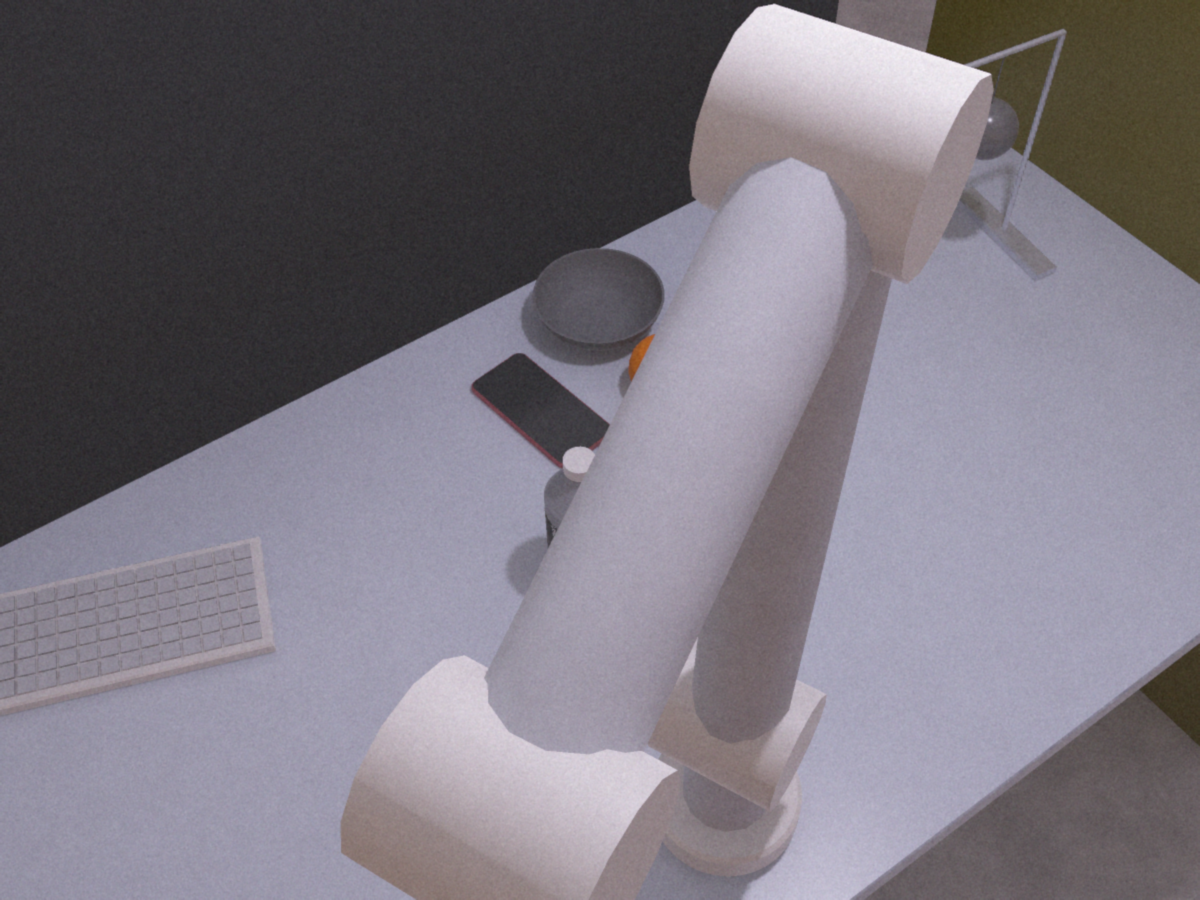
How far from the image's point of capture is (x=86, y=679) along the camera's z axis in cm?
125.6

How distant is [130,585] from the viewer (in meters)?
1.319

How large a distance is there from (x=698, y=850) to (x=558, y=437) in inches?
18.91

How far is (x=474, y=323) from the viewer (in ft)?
5.073

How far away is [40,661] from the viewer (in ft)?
4.150

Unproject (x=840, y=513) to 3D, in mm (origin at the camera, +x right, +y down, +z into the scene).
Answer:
(246, 65, 1377)

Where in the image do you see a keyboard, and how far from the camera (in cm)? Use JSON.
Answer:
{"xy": [133, 624], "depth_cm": 128.8}

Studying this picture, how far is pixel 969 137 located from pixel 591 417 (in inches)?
33.72

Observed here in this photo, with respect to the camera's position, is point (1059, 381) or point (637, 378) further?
point (1059, 381)

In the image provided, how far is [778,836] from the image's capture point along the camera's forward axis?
113.3cm

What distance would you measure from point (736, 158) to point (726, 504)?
16.0 centimetres

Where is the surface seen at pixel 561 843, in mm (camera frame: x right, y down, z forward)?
(-15, 151, 516)

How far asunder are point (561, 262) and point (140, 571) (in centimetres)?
57.2

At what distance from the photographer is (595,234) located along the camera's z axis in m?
1.923

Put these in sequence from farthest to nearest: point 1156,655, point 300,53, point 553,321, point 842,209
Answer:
point 553,321 > point 300,53 > point 1156,655 > point 842,209

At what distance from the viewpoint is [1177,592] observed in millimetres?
1314

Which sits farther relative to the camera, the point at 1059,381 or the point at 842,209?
the point at 1059,381

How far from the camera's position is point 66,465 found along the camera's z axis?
1619 mm
